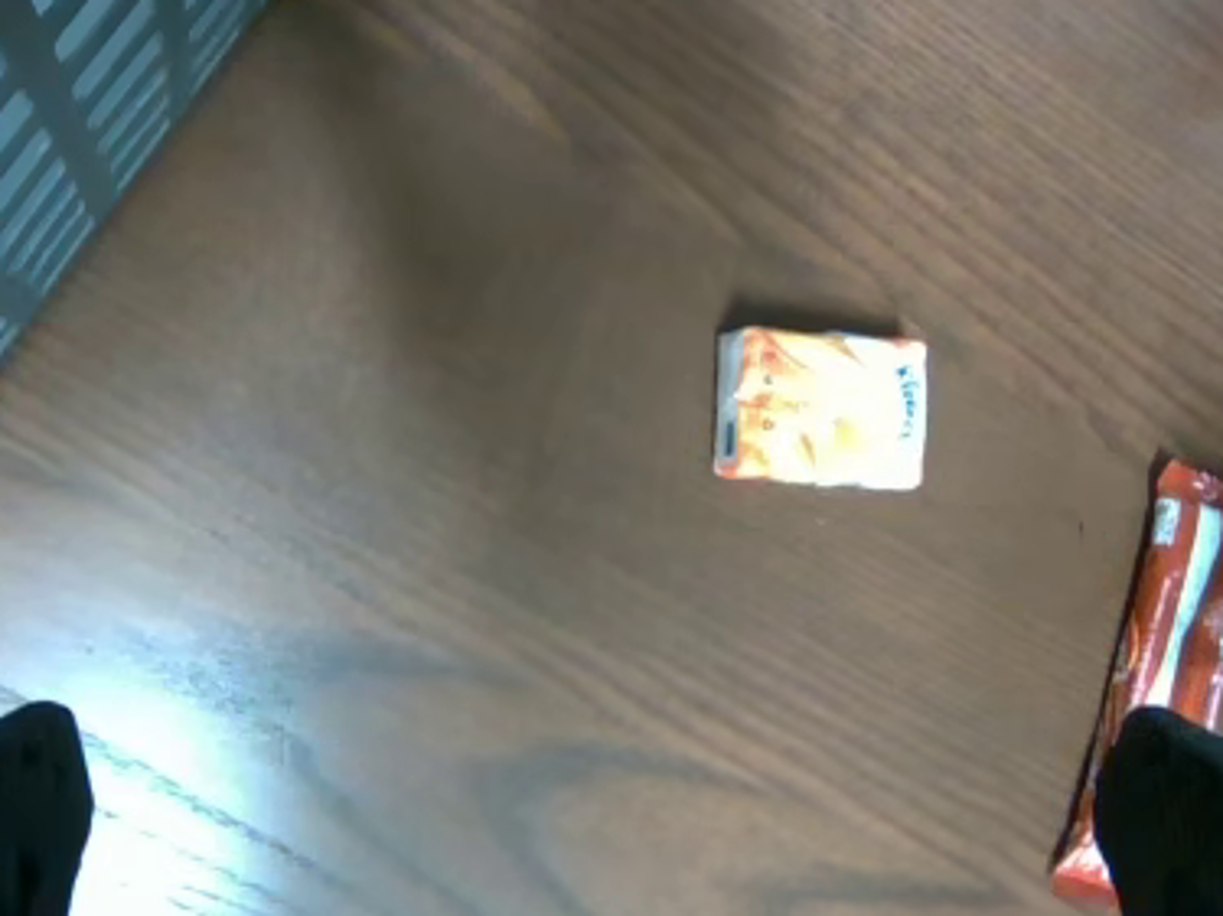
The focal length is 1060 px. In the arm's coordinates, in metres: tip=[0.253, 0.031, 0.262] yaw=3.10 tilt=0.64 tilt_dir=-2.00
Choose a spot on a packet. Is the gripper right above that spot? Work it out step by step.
Packet: at (1208, 539)
Going straight down, the gripper lands at: (359, 591)
Gap right in the image ≈ 0.335 m
Gap up in the image ≈ 0.020 m
Image right, in the arm's axes = (cos(yaw), sin(yaw)) = (cos(3.10), sin(3.10)) = (-0.999, 0.042)
Image up, in the arm's axes = (-sin(yaw), cos(yaw)) = (-0.042, -0.999)
Move = gap right · image right + gap up · image up = 0.335 · (-0.999, 0.042) + 0.020 · (-0.042, -0.999) = (-0.336, -0.006) m
Goal = tip + move = (0.253, 0.031) + (-0.336, -0.006) = (-0.083, 0.025) m
Distance to move = √((-0.336)² + (-0.006)²) = 0.336 m
Lined up (within 0.02 m)? 0.336 ≥ 0.02, so no
